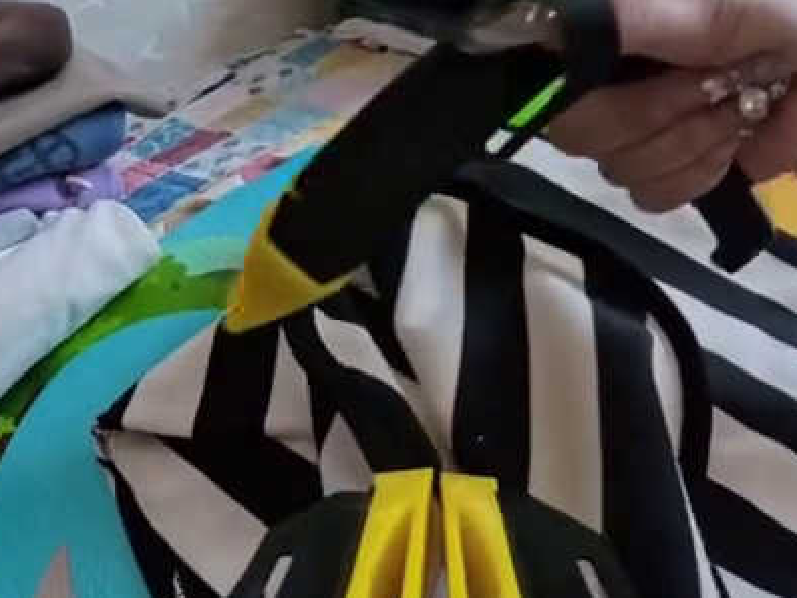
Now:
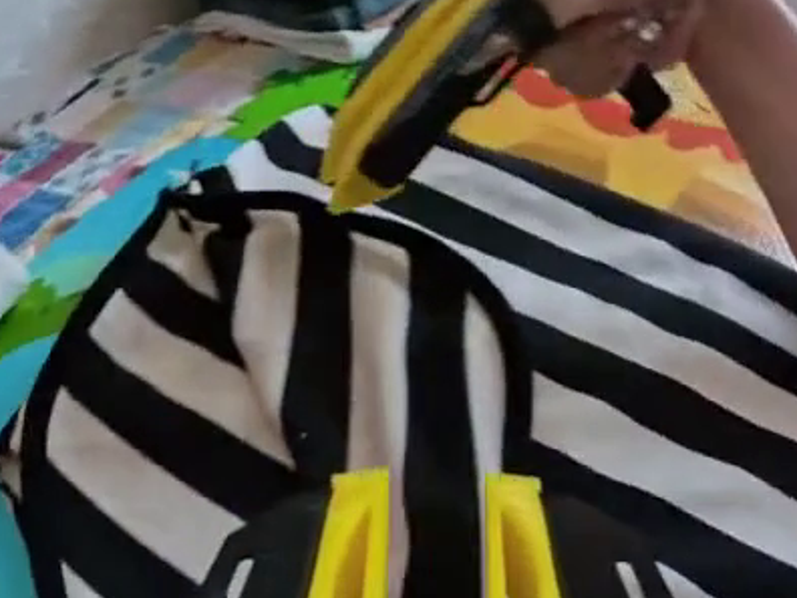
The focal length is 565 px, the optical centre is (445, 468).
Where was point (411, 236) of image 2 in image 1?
[582, 251]
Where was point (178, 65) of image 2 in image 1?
[317, 68]
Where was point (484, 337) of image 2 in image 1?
[668, 365]
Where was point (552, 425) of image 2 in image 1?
[730, 465]
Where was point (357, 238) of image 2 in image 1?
[529, 241]
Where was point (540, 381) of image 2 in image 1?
[720, 417]
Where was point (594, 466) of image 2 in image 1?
[772, 514]
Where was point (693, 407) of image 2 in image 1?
out of view
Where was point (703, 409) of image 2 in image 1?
out of view
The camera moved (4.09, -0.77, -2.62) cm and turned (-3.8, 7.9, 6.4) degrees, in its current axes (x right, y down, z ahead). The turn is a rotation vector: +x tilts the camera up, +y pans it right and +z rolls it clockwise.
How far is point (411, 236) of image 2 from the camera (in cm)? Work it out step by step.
Same point in image 1: (582, 251)
Lens distortion: too large to triangulate
Depth ≈ 32.1 cm
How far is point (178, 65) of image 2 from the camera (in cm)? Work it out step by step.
Same point in image 1: (317, 68)
Lens distortion: too large to triangulate
Depth ≈ 55.9 cm
